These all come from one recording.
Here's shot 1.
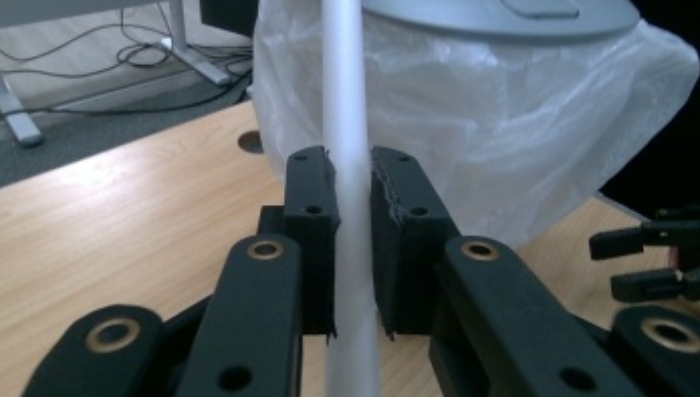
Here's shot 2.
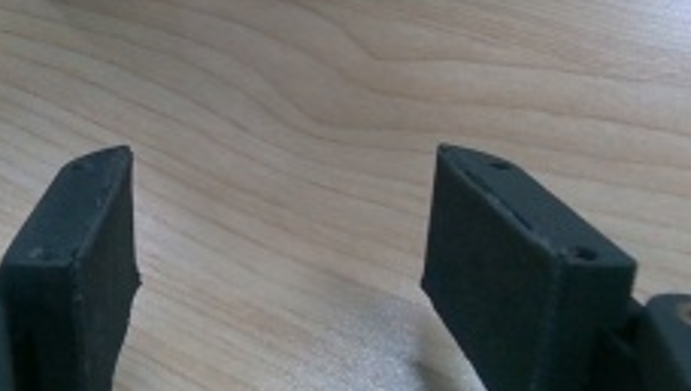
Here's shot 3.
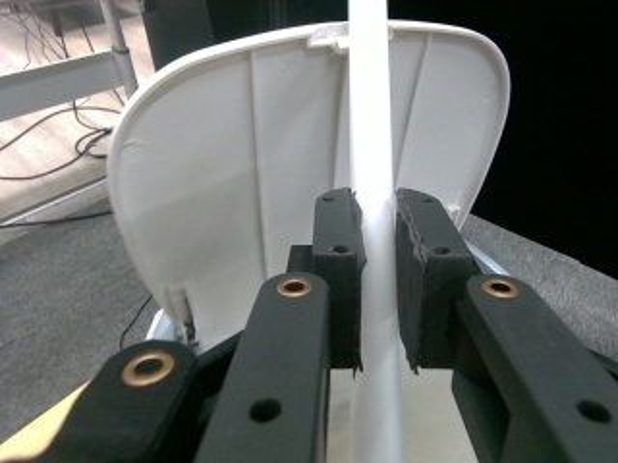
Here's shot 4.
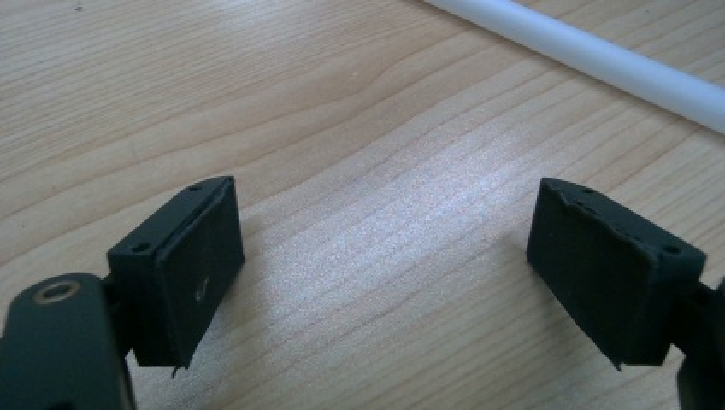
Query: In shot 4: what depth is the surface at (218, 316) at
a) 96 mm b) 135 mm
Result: a
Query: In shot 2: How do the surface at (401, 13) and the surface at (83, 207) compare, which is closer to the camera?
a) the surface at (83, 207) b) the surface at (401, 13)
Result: a
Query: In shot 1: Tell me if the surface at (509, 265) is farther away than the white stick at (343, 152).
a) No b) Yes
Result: a
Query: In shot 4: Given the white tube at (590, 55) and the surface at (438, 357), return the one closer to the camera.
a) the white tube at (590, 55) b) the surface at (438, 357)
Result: b
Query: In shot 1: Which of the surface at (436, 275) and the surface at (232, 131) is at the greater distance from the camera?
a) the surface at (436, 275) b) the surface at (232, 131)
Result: b
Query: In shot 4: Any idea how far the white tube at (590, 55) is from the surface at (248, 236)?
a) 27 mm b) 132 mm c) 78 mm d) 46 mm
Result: b
